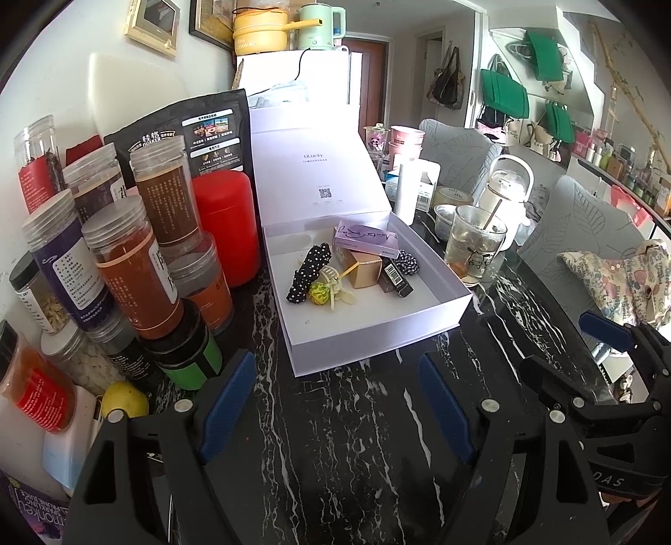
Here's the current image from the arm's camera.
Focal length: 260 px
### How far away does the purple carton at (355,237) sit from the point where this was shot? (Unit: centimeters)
34 cm

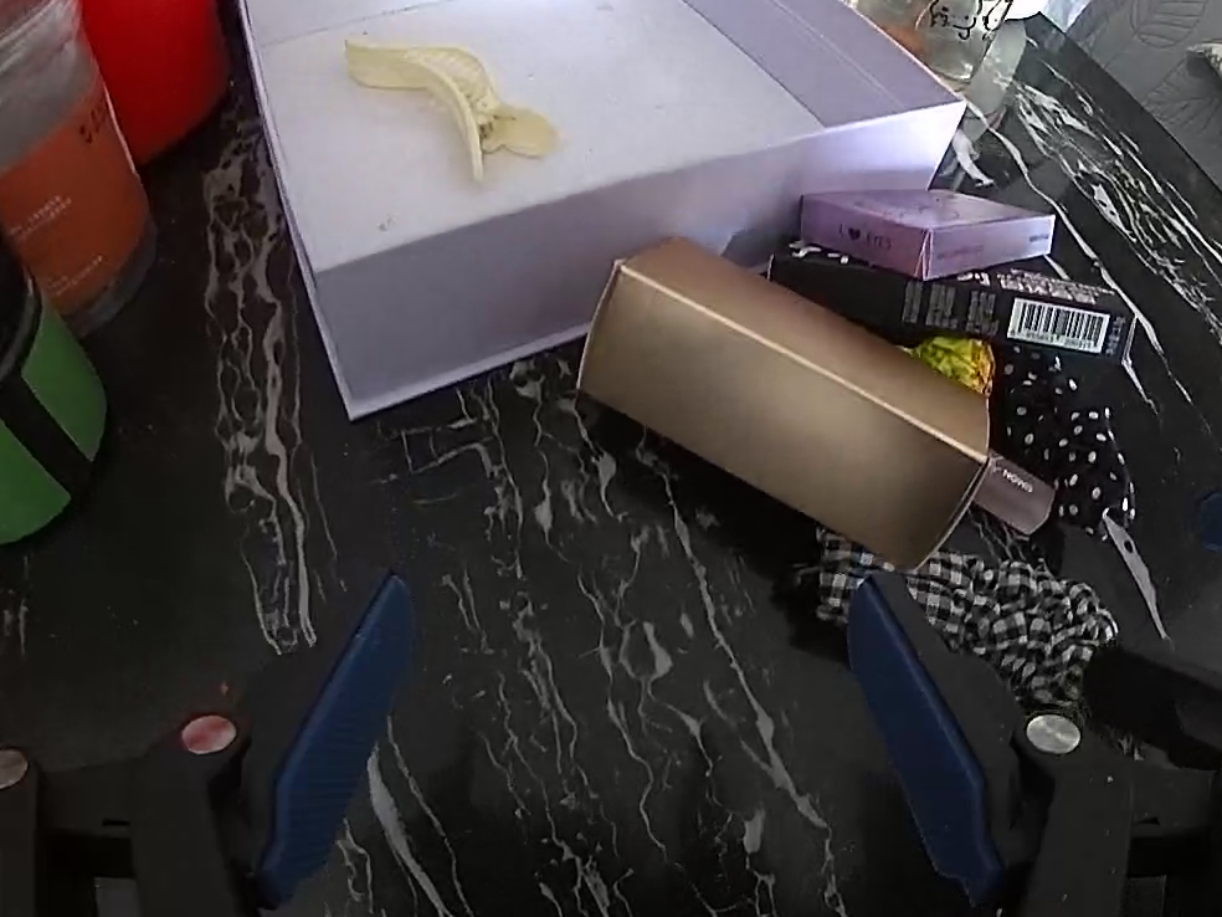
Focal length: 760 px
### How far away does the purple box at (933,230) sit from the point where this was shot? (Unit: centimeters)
20 cm

